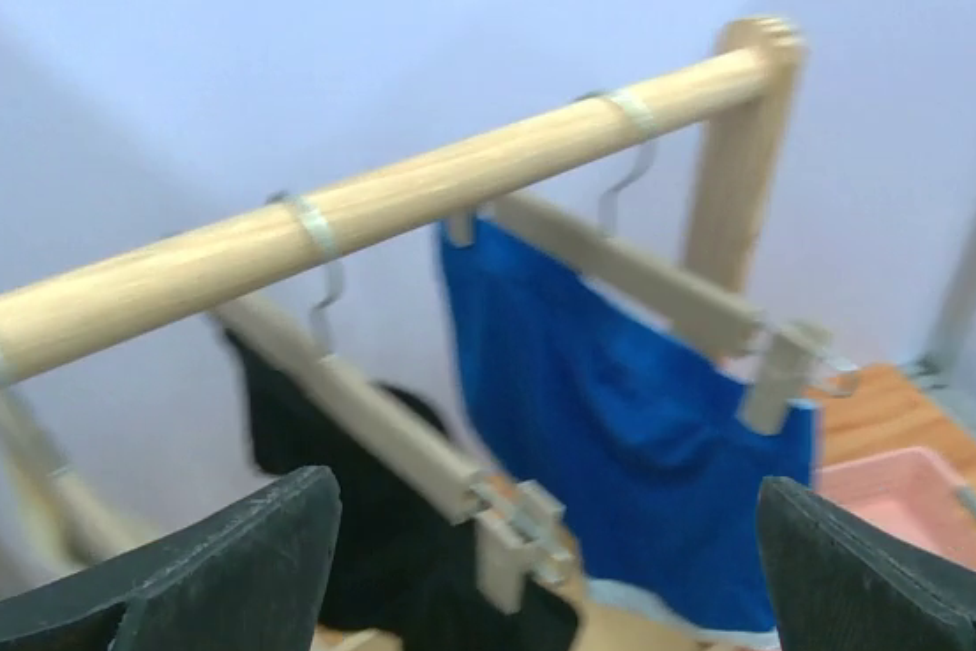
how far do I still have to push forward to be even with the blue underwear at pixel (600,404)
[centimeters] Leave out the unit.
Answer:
20.8
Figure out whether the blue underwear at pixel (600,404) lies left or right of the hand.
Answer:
right
